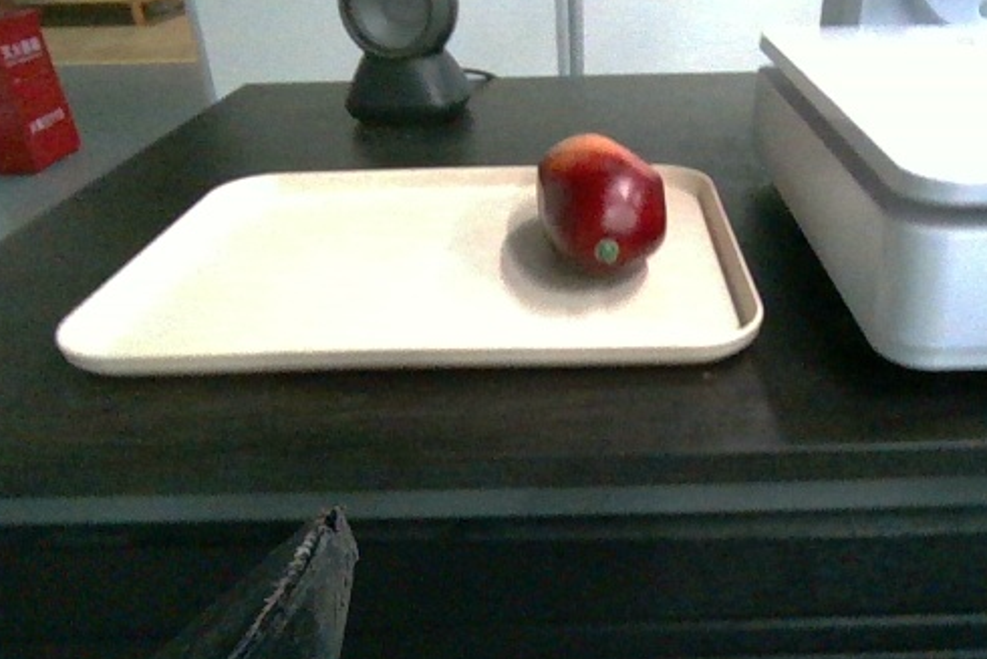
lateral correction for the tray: Left.
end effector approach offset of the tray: 28.9 centimeters.
